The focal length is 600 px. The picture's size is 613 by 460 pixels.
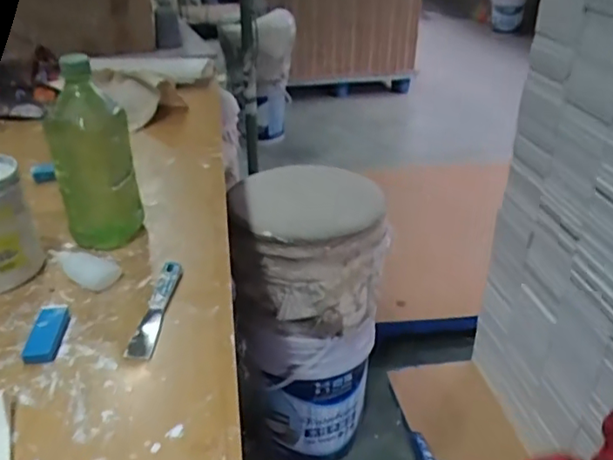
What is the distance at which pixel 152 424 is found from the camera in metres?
0.472

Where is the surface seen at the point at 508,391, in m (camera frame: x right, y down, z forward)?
(0.426, 0.341, 1.265)

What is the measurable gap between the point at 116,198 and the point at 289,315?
1.697 feet

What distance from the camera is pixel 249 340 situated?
1197 mm

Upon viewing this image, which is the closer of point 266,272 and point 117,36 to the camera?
point 266,272

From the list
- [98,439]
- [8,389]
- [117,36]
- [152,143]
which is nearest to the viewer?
[98,439]

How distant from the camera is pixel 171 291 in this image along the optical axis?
619 mm

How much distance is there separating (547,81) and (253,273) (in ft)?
2.062

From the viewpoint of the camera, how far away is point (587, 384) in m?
0.999

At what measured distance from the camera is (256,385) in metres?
1.226

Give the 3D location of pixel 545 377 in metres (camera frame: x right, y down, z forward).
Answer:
(0.441, 0.272, 1.103)

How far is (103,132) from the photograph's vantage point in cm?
65.1

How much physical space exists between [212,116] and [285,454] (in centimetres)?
74.6

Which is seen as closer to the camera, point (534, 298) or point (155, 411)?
point (155, 411)

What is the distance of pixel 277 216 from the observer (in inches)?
48.55

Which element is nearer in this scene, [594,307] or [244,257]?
[594,307]

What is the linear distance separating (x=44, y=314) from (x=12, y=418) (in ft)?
0.399

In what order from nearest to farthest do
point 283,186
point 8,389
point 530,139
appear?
point 8,389
point 530,139
point 283,186

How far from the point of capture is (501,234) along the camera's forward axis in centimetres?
119.6

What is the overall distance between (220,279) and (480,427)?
0.917 m

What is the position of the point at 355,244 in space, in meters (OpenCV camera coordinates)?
(0.087, 0.026, 1.064)

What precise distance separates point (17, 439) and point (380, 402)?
1.143 m

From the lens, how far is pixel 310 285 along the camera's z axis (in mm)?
1075
